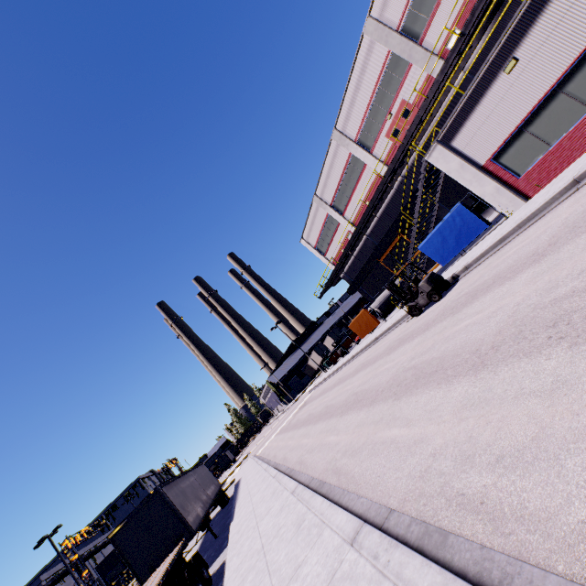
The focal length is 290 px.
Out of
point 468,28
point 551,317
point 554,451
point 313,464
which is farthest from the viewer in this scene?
point 468,28

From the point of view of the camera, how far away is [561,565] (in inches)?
83.6

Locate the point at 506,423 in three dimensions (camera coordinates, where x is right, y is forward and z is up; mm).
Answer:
(2714, 3719, -1656)

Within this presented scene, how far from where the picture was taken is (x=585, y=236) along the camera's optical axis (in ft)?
19.6

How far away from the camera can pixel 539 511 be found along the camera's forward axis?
254 cm

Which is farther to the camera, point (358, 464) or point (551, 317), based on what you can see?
point (358, 464)

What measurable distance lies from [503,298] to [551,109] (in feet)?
30.2

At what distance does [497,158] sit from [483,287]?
758cm

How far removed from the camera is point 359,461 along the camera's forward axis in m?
6.82

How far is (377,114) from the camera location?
930 inches

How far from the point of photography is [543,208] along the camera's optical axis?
10039 mm

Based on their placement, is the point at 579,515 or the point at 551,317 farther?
the point at 551,317

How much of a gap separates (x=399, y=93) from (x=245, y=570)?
27.1 metres

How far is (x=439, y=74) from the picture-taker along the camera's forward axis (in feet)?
54.2

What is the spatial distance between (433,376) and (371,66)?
78.4ft

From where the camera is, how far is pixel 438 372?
23.0 ft

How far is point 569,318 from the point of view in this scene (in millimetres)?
4301

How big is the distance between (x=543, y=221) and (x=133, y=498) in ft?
320

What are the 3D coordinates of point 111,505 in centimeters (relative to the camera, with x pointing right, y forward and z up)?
(-4474, 7212, -5240)

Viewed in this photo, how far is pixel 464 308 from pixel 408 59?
19.3m

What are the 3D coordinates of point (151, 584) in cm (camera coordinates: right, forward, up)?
(-421, 873, -869)

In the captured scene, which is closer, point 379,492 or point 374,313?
point 379,492

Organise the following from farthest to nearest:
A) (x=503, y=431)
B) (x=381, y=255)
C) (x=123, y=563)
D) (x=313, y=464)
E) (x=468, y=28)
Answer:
1. (x=123, y=563)
2. (x=381, y=255)
3. (x=468, y=28)
4. (x=313, y=464)
5. (x=503, y=431)
